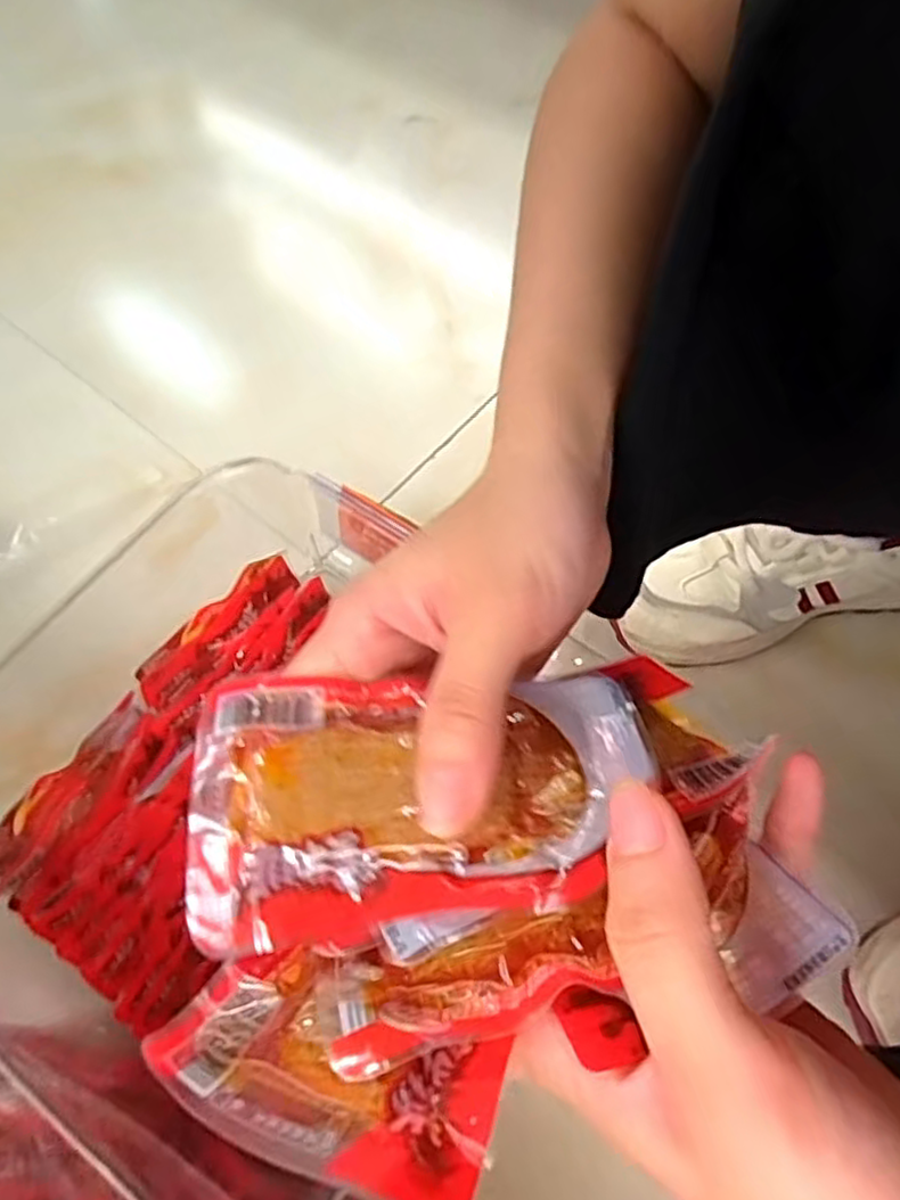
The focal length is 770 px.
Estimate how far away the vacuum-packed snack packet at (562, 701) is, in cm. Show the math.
Endpoints: (192, 786), (655, 783)
Physical size ≈ 11.7 cm
Size in the image = √((655 - 192)² + (786 - 783)²) = 463 px
Distance = focal length · physical size / size in the image = 770 · 11.7 / 463 = 19.5 cm
